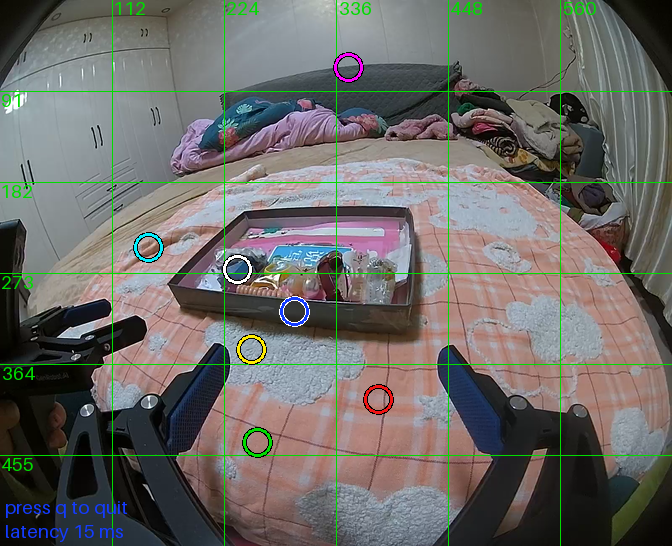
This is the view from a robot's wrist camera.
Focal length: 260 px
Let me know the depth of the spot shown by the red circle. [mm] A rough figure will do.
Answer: The image puts the spot shown by the red circle at a depth of 194 millimetres.
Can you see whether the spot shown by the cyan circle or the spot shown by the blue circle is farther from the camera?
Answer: Of the spot shown by the cyan circle and the spot shown by the blue circle, the more remote from the camera is the spot shown by the cyan circle.
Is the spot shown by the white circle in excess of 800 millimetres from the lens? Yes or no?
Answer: No
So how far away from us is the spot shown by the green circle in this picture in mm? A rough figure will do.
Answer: From the lens, the spot shown by the green circle is about 174 millimetres away.
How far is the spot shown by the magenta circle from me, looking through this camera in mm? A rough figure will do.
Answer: The distance from the camera to the spot shown by the magenta circle comes out to 1653 millimetres.
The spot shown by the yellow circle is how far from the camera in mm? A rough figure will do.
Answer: The distance from the camera to the spot shown by the yellow circle is 253 millimetres.
